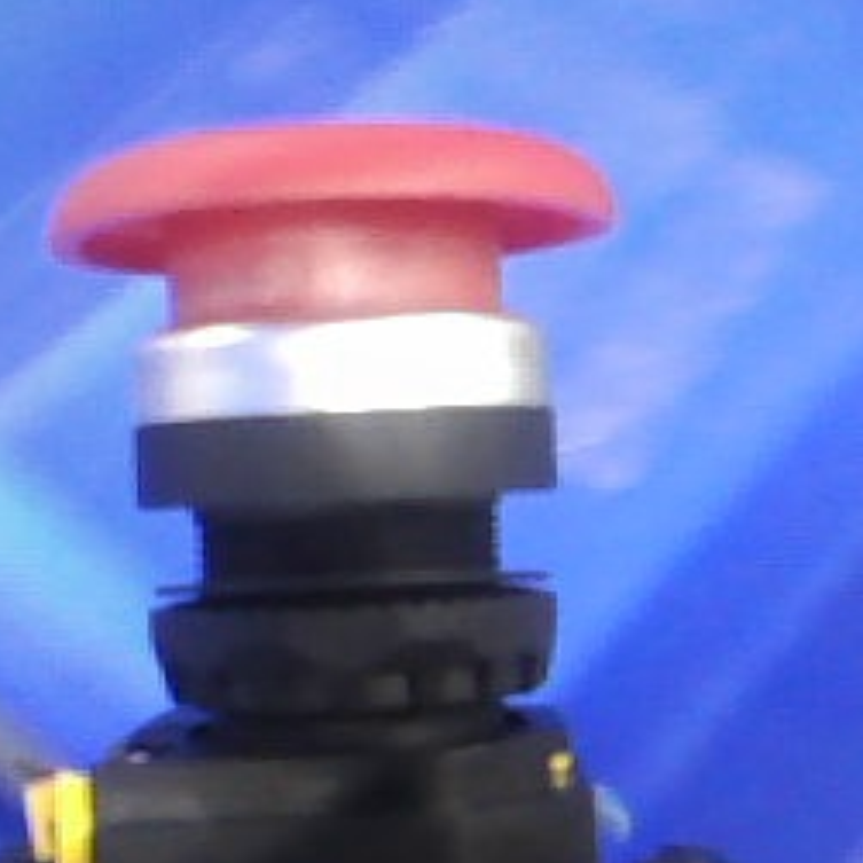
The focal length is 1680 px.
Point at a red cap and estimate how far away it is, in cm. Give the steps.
Position in the image: (338, 221)
Opposite edges: (49, 231), (613, 212)
Span in the image = √((613 − 49)² + (231 − 212)²) = 564 px
Actual span ≈ 3.7 cm
Distance = focal length × actual span / span in the image = 1680 × 3.7 / 564 = 11.0 cm
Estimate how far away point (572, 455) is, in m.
0.463
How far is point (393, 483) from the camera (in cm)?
10.7
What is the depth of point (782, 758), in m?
0.424
